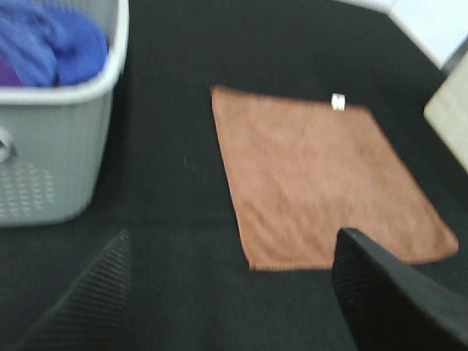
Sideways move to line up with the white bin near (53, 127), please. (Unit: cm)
13 to the left
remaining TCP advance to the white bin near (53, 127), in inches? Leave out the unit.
6
